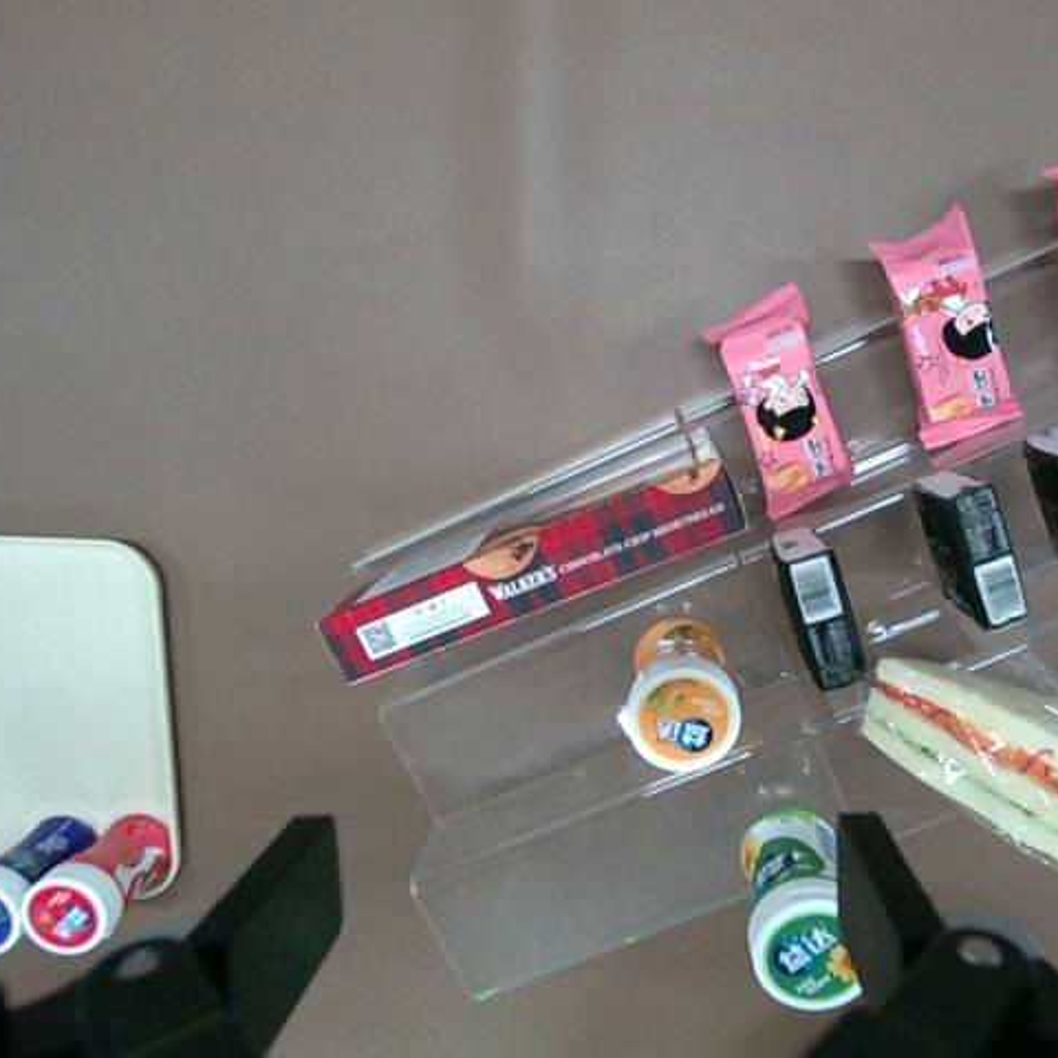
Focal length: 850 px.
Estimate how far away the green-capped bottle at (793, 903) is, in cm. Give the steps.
Real size ≈ 9.0 cm
Opposite edges: (778, 812), (812, 1010)
Size in the image = sqrt((812 - 778)^2 + (1010 - 812)^2) = 201 px
Depth = focal length * real size / size in the image = 850 * 9.0 / 201 = 38.1 cm
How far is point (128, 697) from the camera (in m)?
0.59
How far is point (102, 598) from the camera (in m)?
0.58
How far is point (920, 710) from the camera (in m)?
0.40
